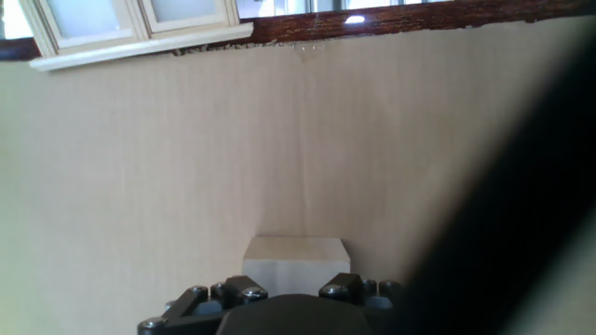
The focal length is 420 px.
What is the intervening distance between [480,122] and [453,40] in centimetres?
5.7

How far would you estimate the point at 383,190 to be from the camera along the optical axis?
0.283 meters

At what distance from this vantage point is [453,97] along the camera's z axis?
281mm

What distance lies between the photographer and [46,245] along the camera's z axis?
29.0 cm

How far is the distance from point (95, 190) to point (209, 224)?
81mm

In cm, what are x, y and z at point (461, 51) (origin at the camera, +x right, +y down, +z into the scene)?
(10.7, -7.5, 28.1)

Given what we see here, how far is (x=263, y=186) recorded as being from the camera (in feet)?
0.935

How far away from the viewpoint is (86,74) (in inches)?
11.31

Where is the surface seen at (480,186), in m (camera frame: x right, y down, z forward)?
(0.119, 0.015, 0.281)

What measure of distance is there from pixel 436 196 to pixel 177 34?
20.2 cm

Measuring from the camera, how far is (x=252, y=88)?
28.4 cm

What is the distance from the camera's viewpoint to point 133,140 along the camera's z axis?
28.7cm

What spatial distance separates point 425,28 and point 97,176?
9.61 inches

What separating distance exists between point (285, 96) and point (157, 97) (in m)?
0.087

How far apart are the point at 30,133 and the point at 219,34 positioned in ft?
0.482

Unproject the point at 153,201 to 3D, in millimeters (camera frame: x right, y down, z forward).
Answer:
(-101, 26, 287)

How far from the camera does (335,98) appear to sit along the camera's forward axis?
28.3 centimetres

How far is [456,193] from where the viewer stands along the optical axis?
0.924 feet
